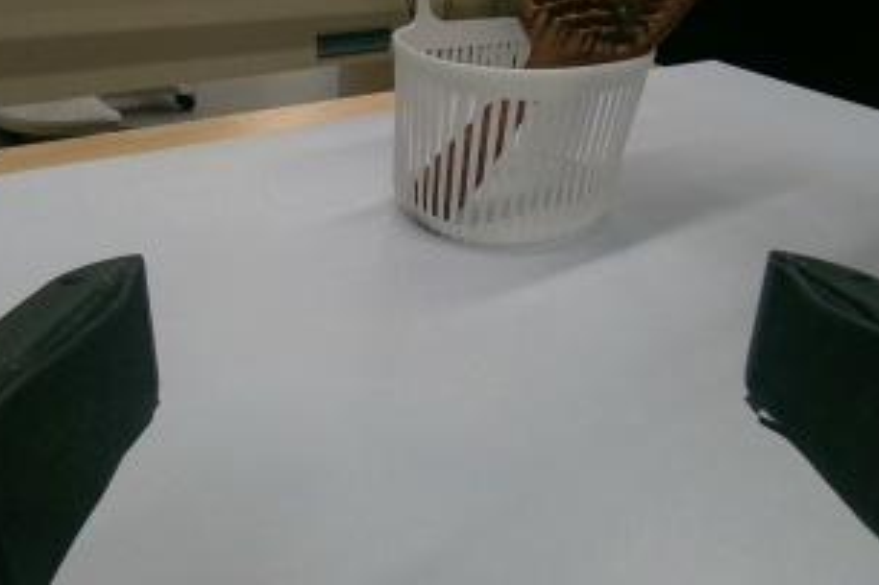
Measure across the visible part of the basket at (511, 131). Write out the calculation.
Physical size ≈ 11.6 cm
Edges: (397, 58), (626, 126)
Size in the image = √((626 − 397)² + (126 − 58)²) = 239 px
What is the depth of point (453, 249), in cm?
31.4
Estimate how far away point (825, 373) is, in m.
0.07
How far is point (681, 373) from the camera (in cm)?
24.3
